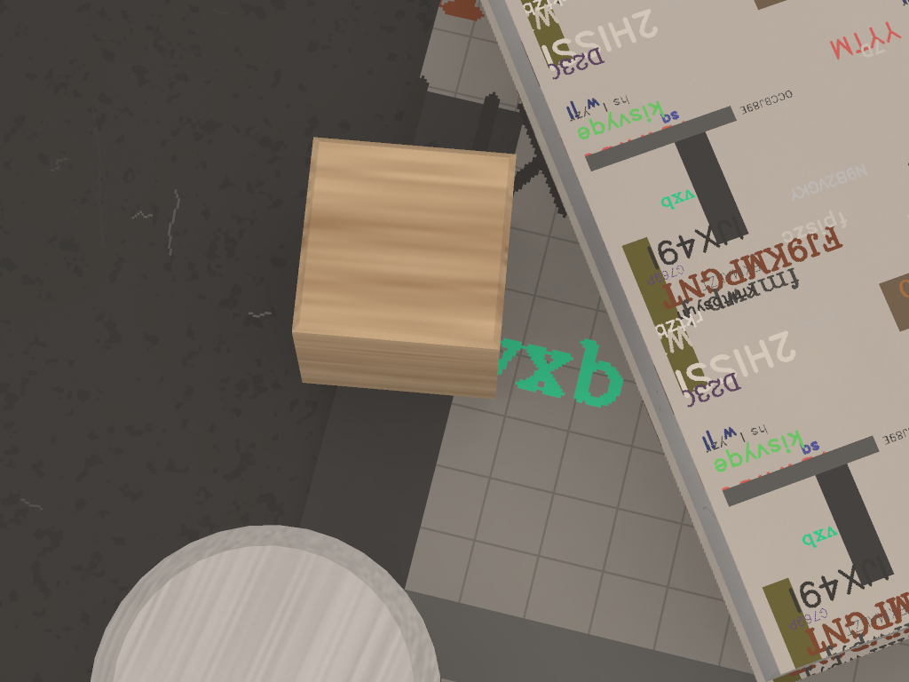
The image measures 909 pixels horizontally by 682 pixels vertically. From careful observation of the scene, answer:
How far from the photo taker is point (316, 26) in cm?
53.4

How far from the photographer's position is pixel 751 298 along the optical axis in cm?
48.6

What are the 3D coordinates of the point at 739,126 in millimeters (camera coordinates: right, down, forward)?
(59, -44, 496)

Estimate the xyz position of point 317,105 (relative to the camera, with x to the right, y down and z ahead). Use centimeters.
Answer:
(-3.0, -5.2, 52.9)

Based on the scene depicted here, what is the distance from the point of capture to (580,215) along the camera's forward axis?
514mm

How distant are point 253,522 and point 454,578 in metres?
0.044

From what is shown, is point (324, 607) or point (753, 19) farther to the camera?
point (753, 19)

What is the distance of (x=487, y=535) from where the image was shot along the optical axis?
0.501 meters

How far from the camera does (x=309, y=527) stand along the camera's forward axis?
50.1cm

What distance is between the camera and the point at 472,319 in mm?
471

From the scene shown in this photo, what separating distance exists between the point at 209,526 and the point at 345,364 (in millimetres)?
46

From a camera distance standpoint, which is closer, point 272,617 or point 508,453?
point 272,617

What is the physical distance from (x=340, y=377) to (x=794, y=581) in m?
0.103

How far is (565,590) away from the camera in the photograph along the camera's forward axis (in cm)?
49.8

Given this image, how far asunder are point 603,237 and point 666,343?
0.025 metres

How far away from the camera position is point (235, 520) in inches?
19.80
